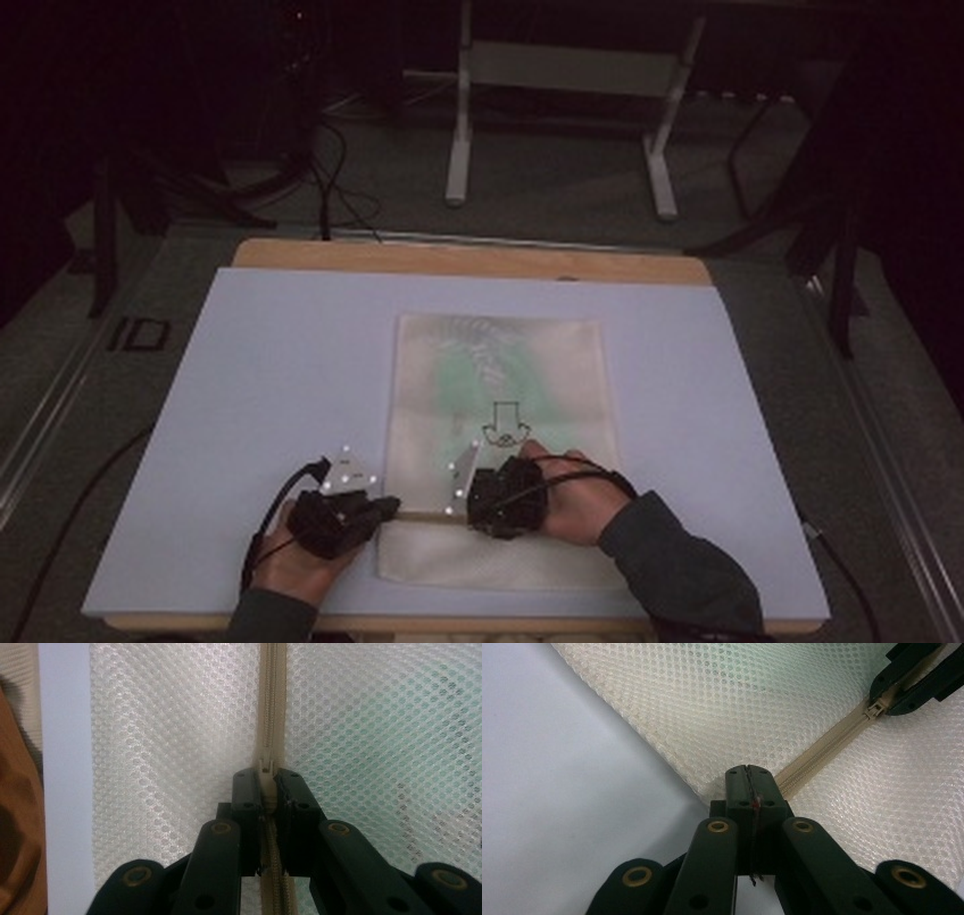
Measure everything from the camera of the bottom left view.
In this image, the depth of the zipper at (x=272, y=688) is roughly 9.7 cm.
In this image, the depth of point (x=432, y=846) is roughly 11.9 cm.
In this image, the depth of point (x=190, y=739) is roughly 11.7 cm.
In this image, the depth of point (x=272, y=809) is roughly 9.3 cm.
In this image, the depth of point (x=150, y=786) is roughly 11.5 cm.
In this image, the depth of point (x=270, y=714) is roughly 9.8 cm.
